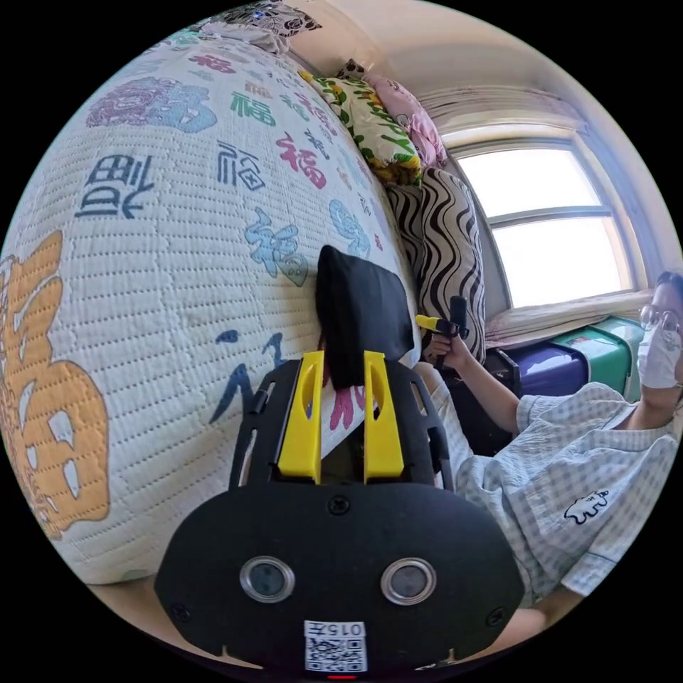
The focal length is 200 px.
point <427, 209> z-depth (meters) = 0.853
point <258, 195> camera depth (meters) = 0.188
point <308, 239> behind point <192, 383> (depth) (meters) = 0.144
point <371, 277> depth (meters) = 0.302
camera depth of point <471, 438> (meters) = 0.775
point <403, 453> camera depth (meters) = 0.066
